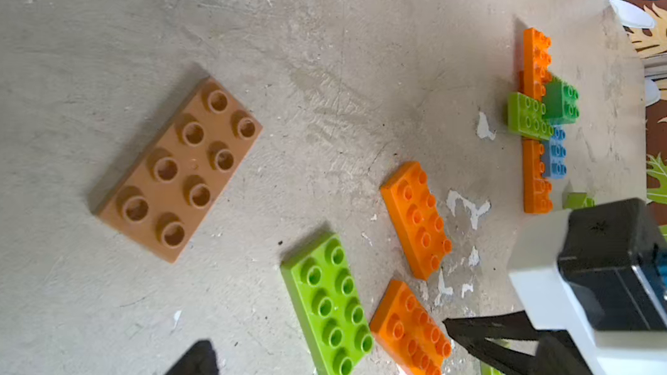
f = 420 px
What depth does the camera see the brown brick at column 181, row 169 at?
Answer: ~16.3cm
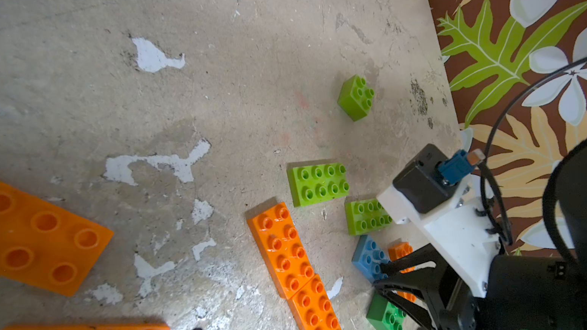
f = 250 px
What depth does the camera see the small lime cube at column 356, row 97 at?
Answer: ~26.7cm
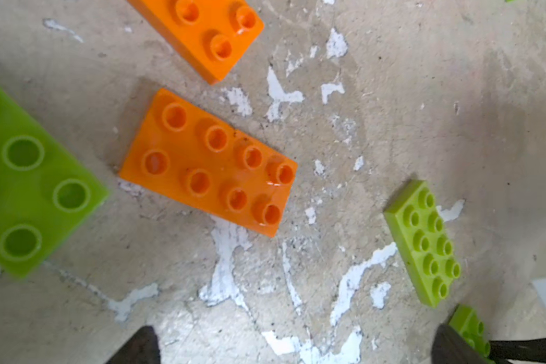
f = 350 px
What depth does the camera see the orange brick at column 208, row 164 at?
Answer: ~12.9cm
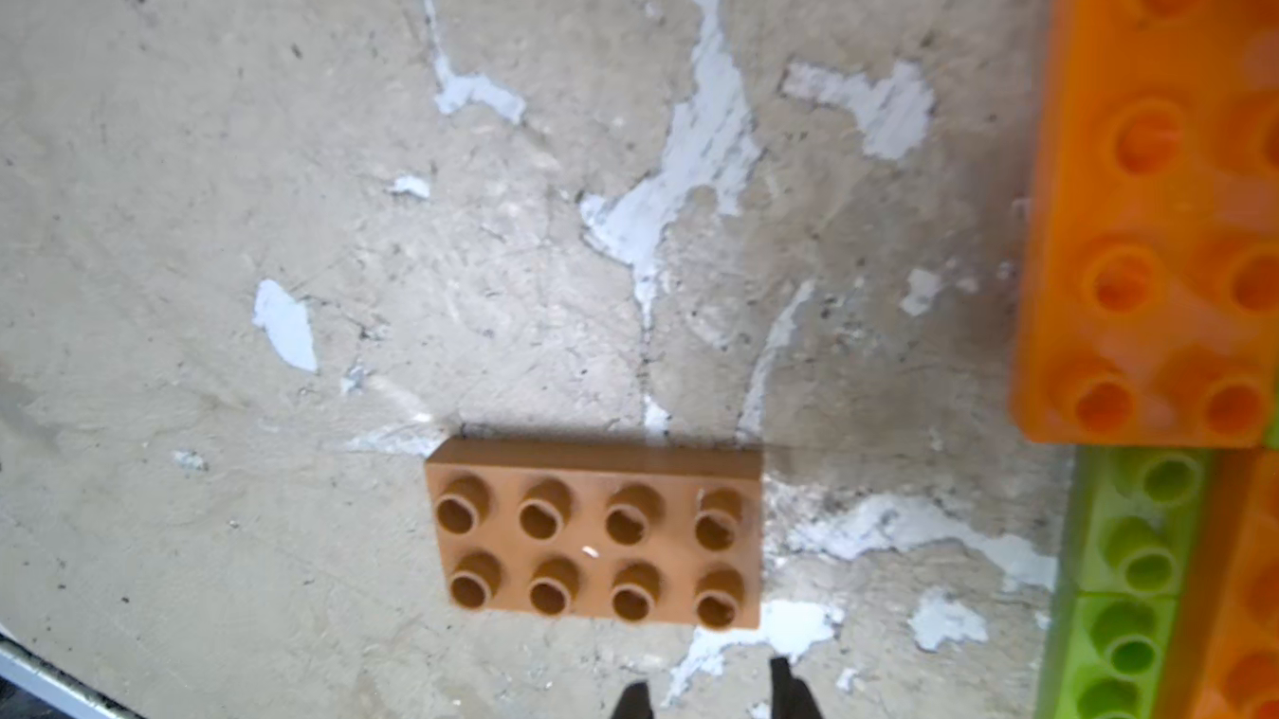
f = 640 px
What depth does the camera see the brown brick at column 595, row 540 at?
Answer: ~12.1cm
